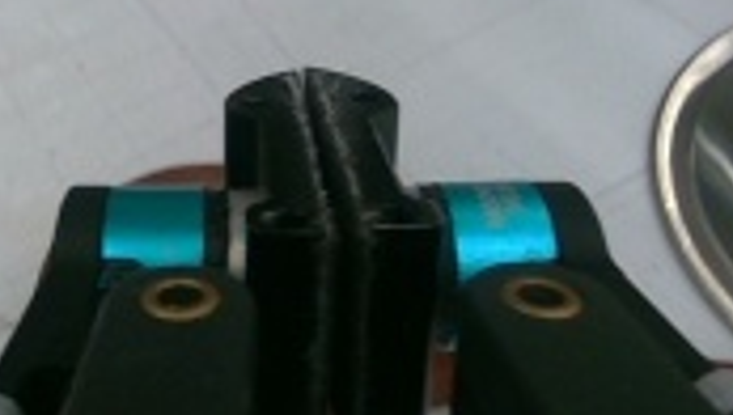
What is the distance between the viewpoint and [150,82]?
0.277m

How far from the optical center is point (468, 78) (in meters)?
0.272

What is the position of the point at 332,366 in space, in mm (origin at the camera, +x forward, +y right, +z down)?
(83, -3, 14)

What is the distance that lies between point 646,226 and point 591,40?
67 millimetres

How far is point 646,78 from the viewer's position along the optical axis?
269 mm

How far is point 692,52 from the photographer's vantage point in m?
0.275

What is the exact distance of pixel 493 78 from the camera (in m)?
0.272

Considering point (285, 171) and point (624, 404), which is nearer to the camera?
point (624, 404)

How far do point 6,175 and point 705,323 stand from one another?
184 millimetres

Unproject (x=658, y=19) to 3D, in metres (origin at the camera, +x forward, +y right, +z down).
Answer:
(0.285, 0.084, -0.056)

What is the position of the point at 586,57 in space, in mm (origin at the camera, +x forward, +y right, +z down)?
(276, 62, -44)

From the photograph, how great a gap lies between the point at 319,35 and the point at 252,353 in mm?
231

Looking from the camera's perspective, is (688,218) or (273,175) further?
(688,218)

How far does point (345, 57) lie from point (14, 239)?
0.366 feet

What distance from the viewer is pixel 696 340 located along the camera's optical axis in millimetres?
220

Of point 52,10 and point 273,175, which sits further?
point 52,10

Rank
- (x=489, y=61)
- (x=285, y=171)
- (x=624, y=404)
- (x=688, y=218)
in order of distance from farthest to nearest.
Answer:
1. (x=489, y=61)
2. (x=688, y=218)
3. (x=285, y=171)
4. (x=624, y=404)

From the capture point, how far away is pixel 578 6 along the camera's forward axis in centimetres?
29.0

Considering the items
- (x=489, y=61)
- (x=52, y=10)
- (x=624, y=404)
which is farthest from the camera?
(x=52, y=10)

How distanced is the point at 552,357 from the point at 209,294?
24mm

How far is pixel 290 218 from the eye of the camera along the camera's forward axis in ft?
0.260

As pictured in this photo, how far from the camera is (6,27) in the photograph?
0.974 feet

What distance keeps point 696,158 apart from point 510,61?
58 millimetres
